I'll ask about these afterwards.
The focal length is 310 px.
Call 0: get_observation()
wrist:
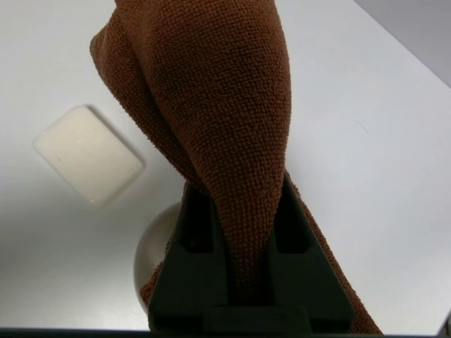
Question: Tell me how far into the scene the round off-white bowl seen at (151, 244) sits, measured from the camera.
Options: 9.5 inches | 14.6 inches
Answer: 9.5 inches

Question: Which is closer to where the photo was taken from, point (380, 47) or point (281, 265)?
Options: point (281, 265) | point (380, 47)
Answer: point (281, 265)

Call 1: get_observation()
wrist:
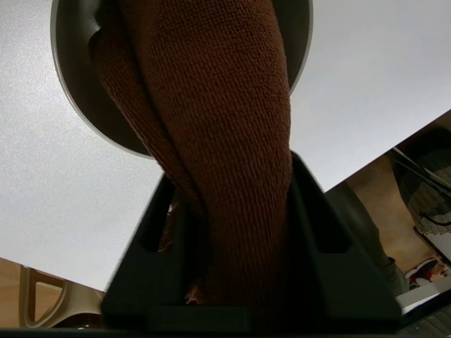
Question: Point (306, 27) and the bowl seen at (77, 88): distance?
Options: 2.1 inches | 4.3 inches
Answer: 4.3 inches

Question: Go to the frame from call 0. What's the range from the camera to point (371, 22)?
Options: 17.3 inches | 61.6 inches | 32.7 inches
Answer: 17.3 inches

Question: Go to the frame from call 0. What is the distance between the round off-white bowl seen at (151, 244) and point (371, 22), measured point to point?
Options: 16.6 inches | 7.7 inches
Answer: 16.6 inches

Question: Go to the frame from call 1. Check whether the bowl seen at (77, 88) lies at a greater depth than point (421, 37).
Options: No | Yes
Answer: No

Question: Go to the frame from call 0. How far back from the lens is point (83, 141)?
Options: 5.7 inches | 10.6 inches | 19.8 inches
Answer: 10.6 inches

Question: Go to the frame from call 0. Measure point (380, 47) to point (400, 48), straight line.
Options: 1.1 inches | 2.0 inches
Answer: 1.1 inches

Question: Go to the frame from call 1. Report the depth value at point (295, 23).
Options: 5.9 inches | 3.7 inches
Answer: 5.9 inches

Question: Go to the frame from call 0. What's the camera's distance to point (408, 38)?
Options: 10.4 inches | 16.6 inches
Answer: 16.6 inches

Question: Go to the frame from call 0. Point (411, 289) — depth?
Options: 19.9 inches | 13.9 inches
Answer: 13.9 inches

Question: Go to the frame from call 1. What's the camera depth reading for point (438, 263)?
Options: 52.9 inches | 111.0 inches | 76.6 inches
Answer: 111.0 inches

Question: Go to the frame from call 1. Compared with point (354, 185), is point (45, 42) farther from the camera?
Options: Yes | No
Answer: No

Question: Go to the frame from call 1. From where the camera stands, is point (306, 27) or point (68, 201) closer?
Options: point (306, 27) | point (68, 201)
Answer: point (306, 27)

